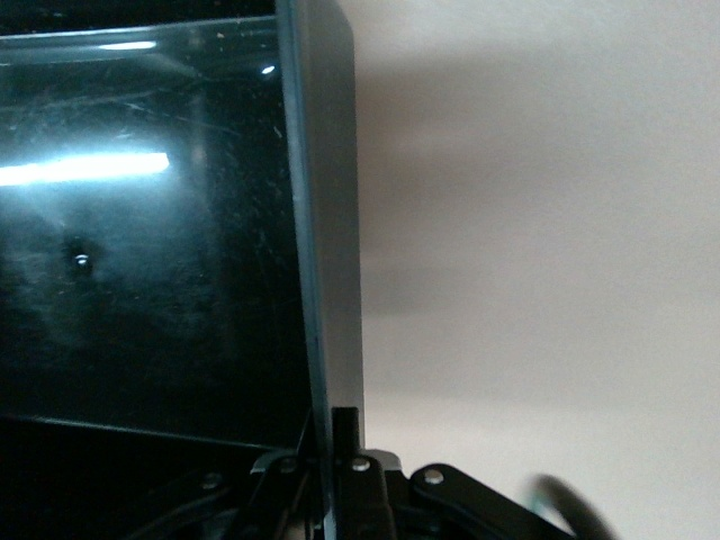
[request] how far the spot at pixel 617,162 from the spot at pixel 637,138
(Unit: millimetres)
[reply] My estimate is 13 mm.
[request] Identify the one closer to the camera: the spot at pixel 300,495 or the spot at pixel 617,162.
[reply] Closer: the spot at pixel 300,495
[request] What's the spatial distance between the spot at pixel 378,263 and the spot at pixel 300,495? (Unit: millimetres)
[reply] Straight line: 161 mm.
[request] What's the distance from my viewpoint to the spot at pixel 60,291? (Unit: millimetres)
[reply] 246 mm, roughly.
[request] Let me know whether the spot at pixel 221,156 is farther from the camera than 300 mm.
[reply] no
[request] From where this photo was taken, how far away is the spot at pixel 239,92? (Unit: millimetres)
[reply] Approximately 190 mm.
